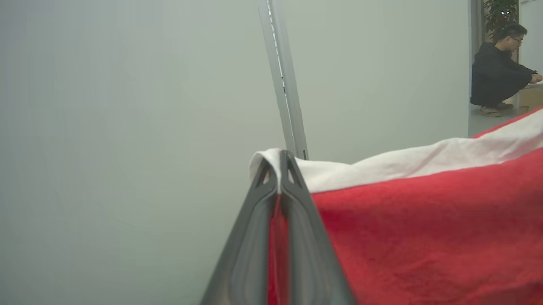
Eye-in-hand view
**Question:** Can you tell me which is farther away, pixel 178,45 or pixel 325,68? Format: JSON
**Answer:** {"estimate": "pixel 325,68"}

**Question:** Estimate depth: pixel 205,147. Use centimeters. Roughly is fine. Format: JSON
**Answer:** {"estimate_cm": 58}

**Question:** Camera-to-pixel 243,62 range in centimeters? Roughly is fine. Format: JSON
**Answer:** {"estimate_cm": 59}

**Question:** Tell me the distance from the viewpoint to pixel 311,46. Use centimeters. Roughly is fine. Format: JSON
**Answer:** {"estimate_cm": 66}

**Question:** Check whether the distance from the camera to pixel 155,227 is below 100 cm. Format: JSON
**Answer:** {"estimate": true}

